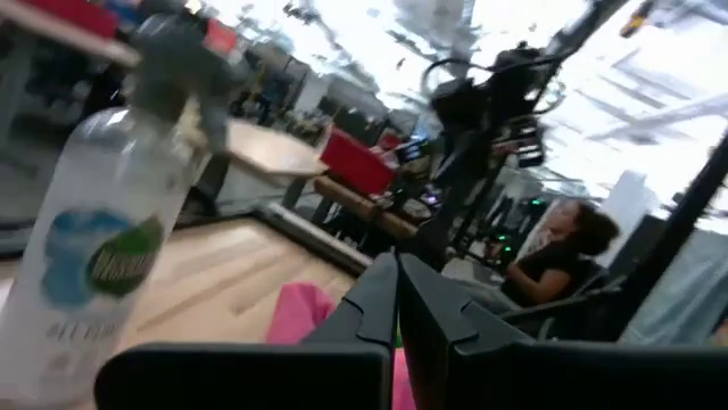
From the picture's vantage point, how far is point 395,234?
1848 mm

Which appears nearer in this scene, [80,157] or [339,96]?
[80,157]

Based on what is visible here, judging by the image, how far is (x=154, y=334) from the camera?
360 mm

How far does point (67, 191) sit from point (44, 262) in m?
0.047

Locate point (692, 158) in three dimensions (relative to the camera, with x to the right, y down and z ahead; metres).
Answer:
(3.865, -0.582, 4.323)

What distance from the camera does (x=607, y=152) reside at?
16.578ft

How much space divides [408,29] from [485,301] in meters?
4.364

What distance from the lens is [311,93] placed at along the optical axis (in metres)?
5.544

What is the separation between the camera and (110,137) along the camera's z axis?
8.47 inches

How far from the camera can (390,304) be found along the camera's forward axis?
73mm

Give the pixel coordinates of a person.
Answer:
(557,262)

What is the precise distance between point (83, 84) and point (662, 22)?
530.3 cm

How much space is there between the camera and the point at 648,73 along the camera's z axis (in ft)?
13.344

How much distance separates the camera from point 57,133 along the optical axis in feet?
10.075

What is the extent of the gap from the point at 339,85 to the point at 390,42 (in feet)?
3.167

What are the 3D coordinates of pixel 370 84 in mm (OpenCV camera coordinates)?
(55, -1832, 5484)

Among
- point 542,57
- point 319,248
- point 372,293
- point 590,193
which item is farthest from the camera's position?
point 590,193

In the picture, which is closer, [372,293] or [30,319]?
[372,293]
